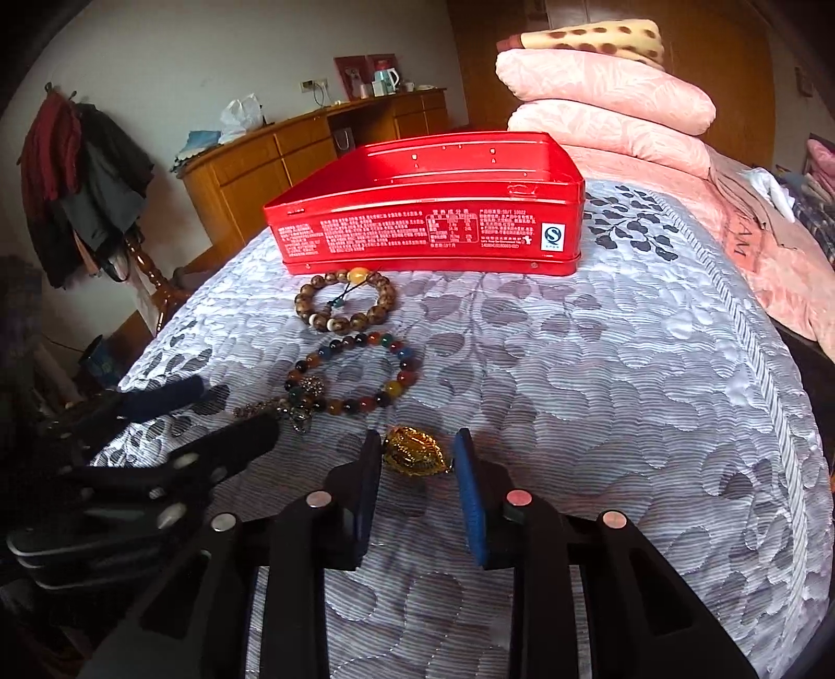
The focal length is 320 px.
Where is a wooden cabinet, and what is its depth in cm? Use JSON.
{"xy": [272, 157], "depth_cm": 128.7}
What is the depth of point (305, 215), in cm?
21.7
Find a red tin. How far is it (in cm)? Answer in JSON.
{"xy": [428, 230], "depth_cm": 20.5}
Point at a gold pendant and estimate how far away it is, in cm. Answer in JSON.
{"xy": [414, 456], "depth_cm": 12.4}
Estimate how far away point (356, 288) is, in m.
0.234
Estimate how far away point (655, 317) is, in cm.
16.0
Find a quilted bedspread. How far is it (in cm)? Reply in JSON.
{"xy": [600, 376], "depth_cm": 14.0}
